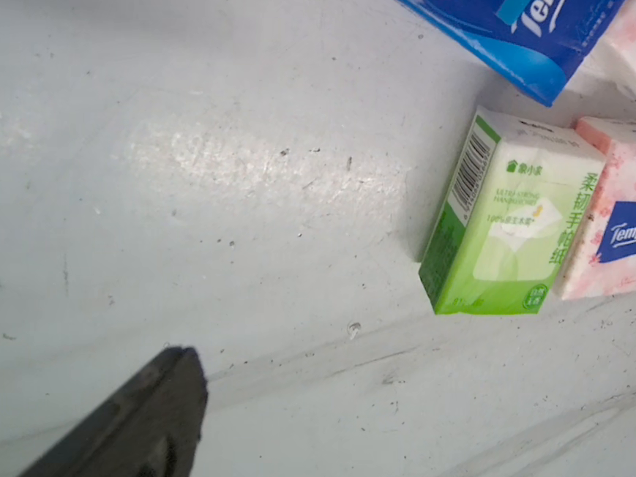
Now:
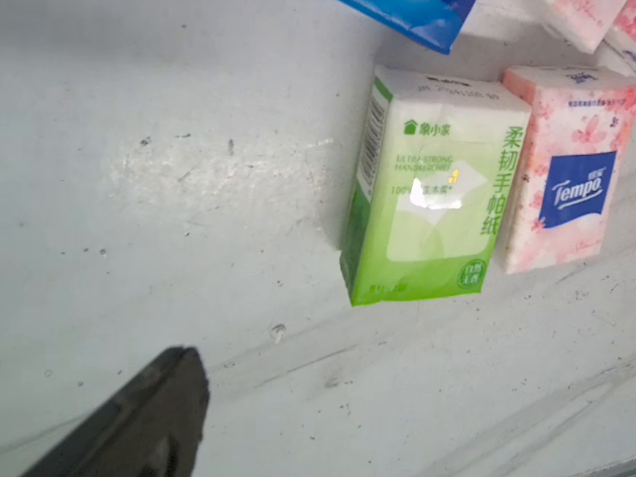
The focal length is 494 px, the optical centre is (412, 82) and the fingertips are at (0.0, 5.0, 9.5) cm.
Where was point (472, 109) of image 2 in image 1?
[561, 155]
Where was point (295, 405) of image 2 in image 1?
[354, 397]
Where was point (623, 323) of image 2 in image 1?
out of view
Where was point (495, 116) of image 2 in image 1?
[578, 163]
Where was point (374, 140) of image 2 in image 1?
[474, 171]
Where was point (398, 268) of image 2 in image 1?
[479, 286]
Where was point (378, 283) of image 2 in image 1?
[461, 297]
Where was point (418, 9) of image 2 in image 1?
[537, 69]
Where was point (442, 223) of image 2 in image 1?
[521, 250]
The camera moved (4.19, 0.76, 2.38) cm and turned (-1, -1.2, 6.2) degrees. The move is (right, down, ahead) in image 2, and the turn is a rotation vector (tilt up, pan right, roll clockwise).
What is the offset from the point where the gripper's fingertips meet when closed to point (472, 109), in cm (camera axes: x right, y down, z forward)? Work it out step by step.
In image 1: (561, 155)
Lens distortion: small
With the camera's turn undone = (561, 155) rotated by (1, 1.2, -6.2) degrees = (579, 130)
Disparity in x = 579 - 472 = 107 px
Pixels from centre = 579 - 412 = 167 px
Depth = (focal length * move right - pixels from centre * move ahead) / disparity = (494 * 4.19 - 167 * 2.38) / 107 = (2069.86 - 397.46) / 107 = 1672.4 / 107 = 15.6 cm
Right of the camera = (x - centre x) * depth / focal length = (472 - 412) * 15.6 / 494 = 1.9 cm
Down from the camera = (y - centre y) * depth / focal length = (109 - 82) * 15.6 / 494 = 0.9 cm
Offset = (right, down, depth) - fingertips = (1.9, 0.9, 15.6) - (0.0, 5.0, 9.5) = (1.9, -4.1, 6.1) cm
If I closed now, would that point be between the fingertips? no
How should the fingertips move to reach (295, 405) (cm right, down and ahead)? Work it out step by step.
In image 1: (354, 397)
Lens distortion: small
With the camera's turn undone = (354, 397) rotated by (1, 1.2, -6.2) degrees = (398, 388)
Disparity in x = 398 - 295 = 103 px
Pixels from centre = 398 - 412 = -14 px
Depth = (focal length * move right - pixels from centre * move ahead) / disparity = (494 * 4.19 - (-14) * 2.38) / 103 = (2069.86 - (-33.32)) / 103 = 2103.18 / 103 = 20.4 cm
Right of the camera: about -4.9 cm
Down from the camera: about 12.6 cm
Offset = (right, down, depth) - fingertips = (-4.9, 12.6, 20.4) - (0.0, 5.0, 9.5) = (-4.9, 7.6, 10.9) cm
If I closed now, would that point be between the fingertips? no
